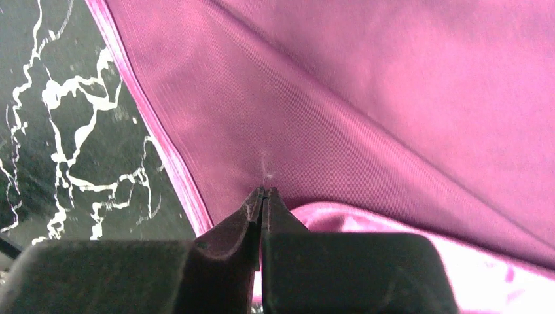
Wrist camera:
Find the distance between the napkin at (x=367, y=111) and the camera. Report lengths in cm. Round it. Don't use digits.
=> thirteen centimetres
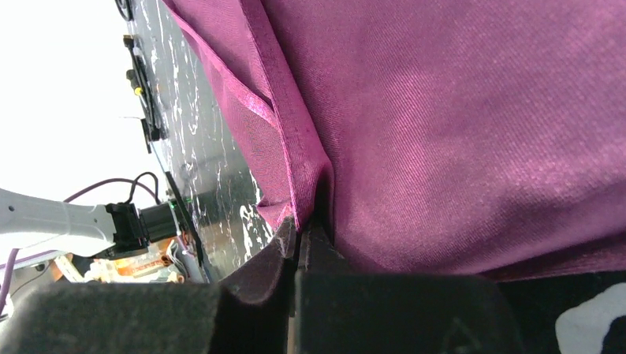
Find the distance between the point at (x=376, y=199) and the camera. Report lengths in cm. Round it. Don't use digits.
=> eleven centimetres
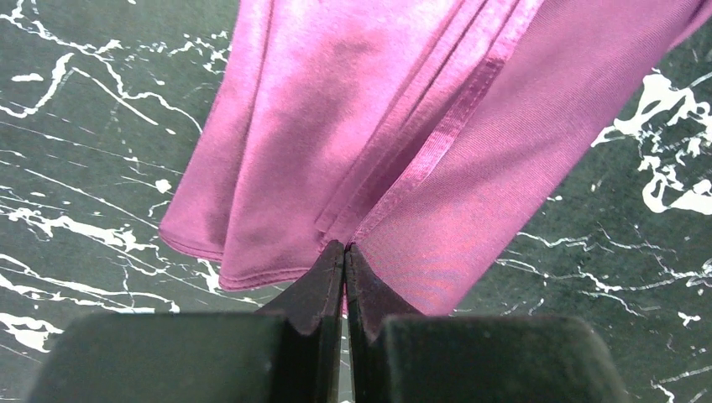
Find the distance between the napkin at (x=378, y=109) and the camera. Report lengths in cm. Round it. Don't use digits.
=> twelve centimetres
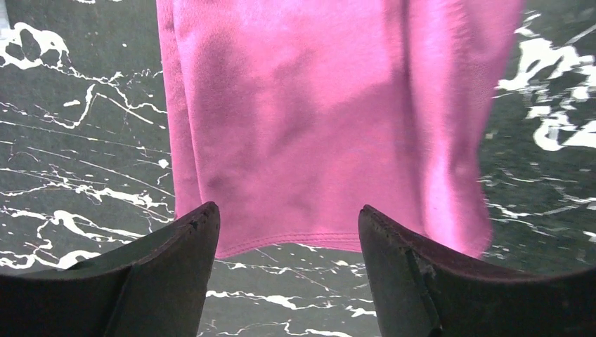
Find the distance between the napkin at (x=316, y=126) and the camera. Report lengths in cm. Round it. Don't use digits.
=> nineteen centimetres
